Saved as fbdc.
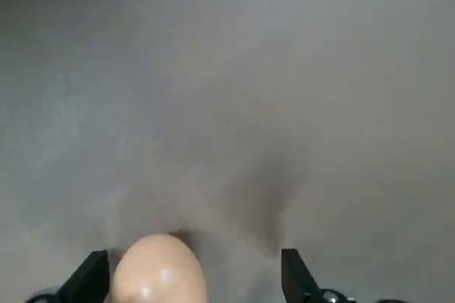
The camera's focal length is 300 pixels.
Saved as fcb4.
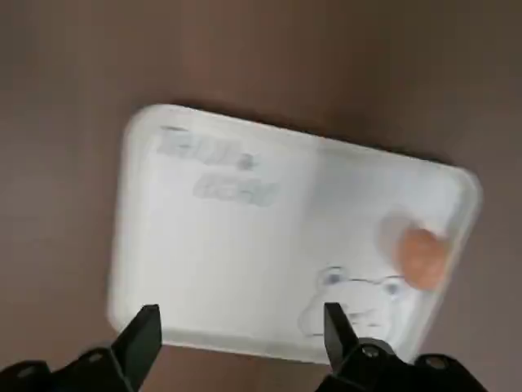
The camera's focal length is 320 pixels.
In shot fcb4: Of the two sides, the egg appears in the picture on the right.
